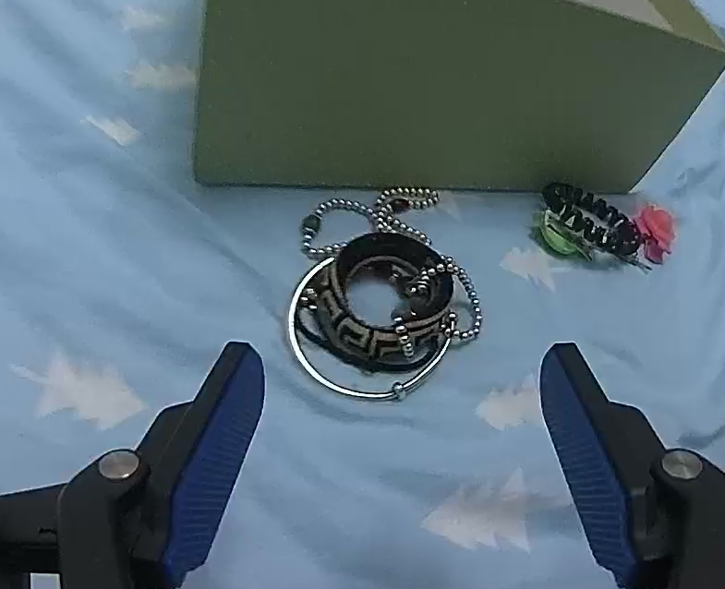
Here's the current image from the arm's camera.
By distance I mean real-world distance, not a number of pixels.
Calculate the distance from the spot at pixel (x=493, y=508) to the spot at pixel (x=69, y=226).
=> 19.6 cm
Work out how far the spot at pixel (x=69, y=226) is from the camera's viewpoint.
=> 21.3 cm
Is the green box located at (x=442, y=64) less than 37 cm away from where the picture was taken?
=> yes
